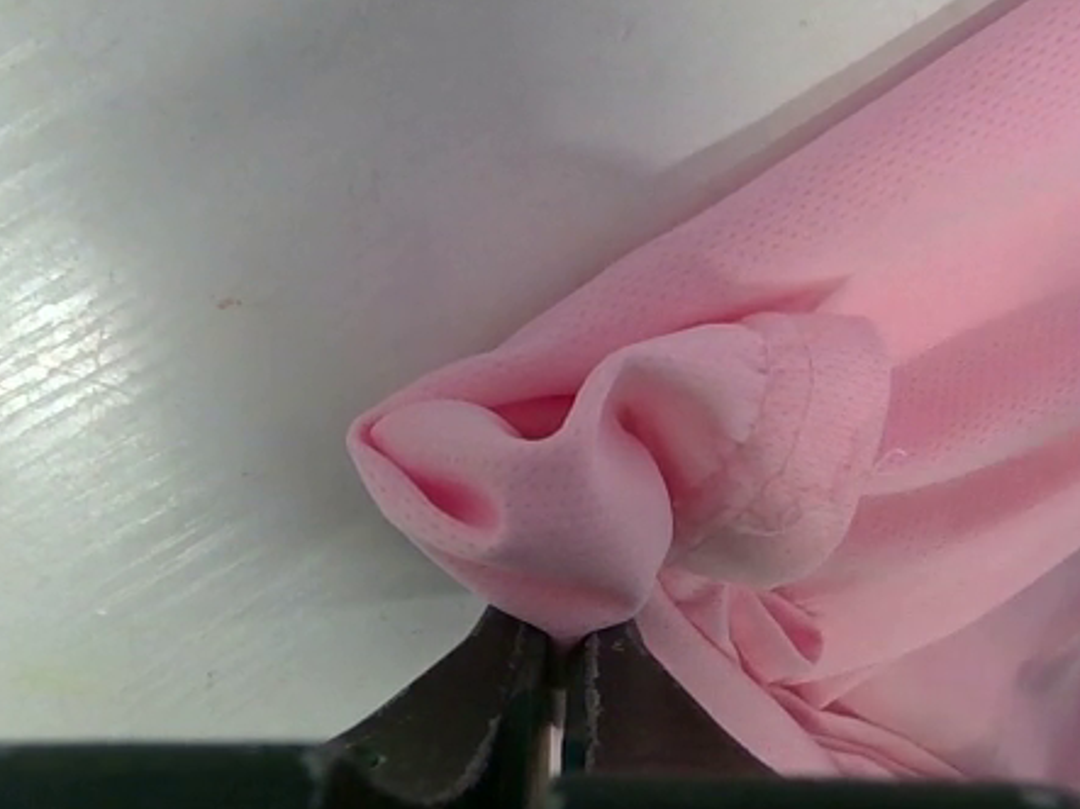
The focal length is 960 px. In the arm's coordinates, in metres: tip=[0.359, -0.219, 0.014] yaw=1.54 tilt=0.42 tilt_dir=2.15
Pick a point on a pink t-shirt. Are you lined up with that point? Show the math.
Pink t-shirt: at (1005, 320)
Going straight down, the gripper lands at: (564, 567)
Offset right in the image ≈ 0.071 m
Offset up in the image ≈ 0.034 m
Image right, in the arm's axes = (cos(yaw), sin(yaw)) = (cos(1.54), sin(1.54)) = (0.031, 1.000)
Image up, in the arm's axes = (-sin(yaw), cos(yaw)) = (-1.000, 0.031)
Move = offset right × image right + offset up × image up = 0.071 × (0.031, 1.000) + 0.034 × (-1.000, 0.031) = (-0.032, 0.072) m
New position = tip + move = (0.359, -0.219) + (-0.032, 0.072) = (0.327, -0.147) m
Distance to move = √((-0.032)² + 0.072²) = 0.079 m
Lined up (within 0.02 m)? 0.079 ≥ 0.02, so no
